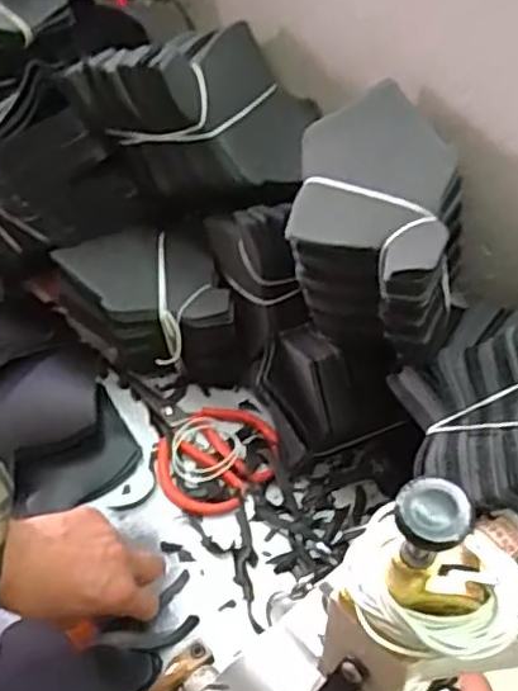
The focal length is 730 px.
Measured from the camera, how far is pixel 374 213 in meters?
0.476

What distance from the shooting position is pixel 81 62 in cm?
59.8

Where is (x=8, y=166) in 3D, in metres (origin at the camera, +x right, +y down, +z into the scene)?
(-0.191, -0.132, 0.613)

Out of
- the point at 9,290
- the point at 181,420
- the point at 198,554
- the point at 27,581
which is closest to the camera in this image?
the point at 27,581

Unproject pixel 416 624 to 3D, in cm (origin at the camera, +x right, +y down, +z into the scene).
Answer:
(5.4, 9.5, 23.4)

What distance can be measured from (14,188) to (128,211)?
89 mm

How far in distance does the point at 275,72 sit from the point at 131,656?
0.473 m

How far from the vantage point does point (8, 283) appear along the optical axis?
772 millimetres

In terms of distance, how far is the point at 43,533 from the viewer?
478mm

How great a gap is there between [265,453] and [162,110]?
28.2 cm

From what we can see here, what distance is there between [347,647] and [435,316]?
0.858 ft

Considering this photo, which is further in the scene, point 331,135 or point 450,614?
point 331,135

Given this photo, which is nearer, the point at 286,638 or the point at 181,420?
the point at 286,638

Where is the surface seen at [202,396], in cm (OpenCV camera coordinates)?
(-5.2, 5.1, 69.6)

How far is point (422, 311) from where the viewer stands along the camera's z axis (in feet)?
1.509

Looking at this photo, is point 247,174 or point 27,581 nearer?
point 27,581

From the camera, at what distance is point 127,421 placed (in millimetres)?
677

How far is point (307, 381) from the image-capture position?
552 mm

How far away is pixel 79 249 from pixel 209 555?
0.932 feet

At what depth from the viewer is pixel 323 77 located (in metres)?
0.640

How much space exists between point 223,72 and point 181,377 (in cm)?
26.3

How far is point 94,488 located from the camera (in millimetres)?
630

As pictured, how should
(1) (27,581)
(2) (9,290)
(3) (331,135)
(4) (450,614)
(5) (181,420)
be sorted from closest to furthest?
(4) (450,614)
(1) (27,581)
(3) (331,135)
(5) (181,420)
(2) (9,290)
